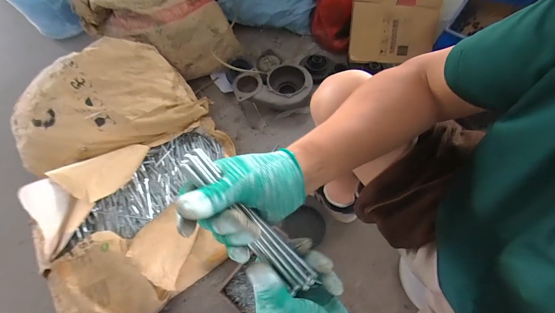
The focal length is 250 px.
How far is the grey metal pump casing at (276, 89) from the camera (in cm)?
95.8
